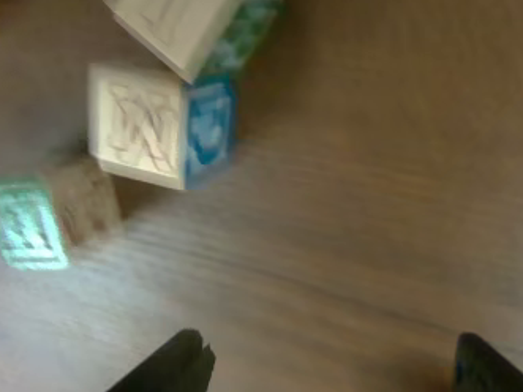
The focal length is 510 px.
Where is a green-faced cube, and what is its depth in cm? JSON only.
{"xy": [51, 209], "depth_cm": 16.9}
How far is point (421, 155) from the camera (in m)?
0.159
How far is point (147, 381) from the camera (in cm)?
7.1
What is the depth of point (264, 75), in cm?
16.6
